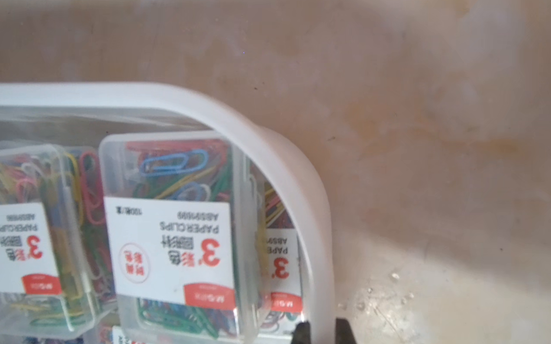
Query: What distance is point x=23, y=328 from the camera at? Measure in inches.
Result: 5.2
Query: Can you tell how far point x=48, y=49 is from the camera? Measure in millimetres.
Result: 177
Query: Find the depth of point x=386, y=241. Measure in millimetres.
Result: 125
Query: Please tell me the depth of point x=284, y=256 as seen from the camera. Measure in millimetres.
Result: 116
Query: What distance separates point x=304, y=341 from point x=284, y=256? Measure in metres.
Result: 0.037
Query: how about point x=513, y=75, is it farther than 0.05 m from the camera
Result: Yes
